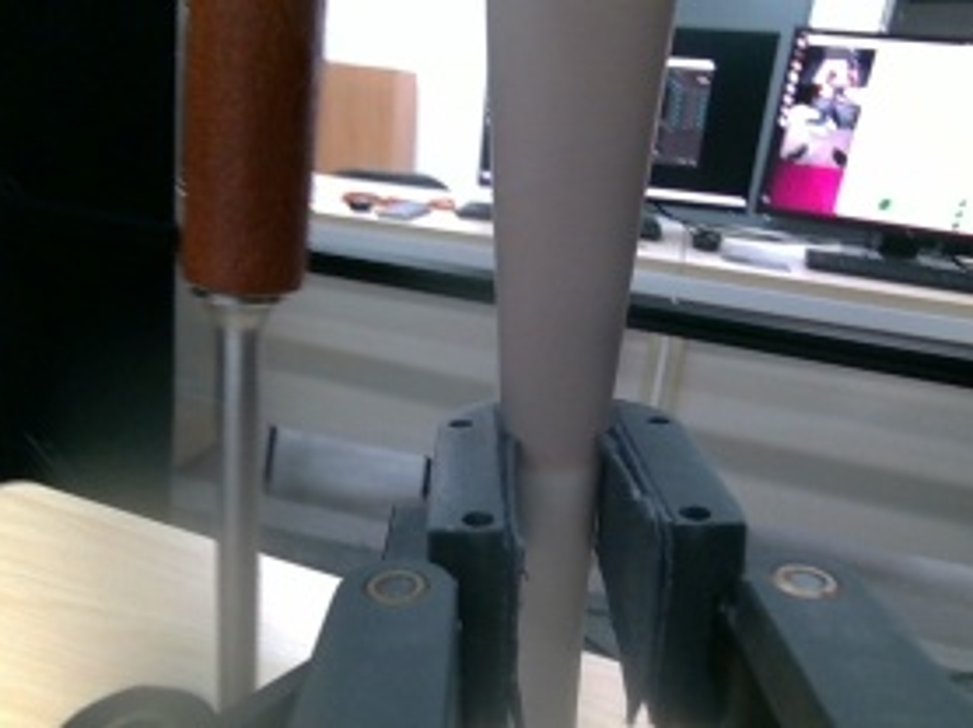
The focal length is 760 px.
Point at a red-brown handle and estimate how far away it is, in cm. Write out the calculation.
Location: (253, 36)
Opposite edges: (185, 144), (314, 150)
Size in the image = sqrt((314 - 185)^2 + (150 - 144)^2) = 129 px
Actual size ≈ 1.8 cm
Distance from the camera = focal length * actual size / size in the image = 760 * 1.8 / 129 = 10.6 cm
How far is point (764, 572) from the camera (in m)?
0.075
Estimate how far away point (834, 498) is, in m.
1.433
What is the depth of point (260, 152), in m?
0.109
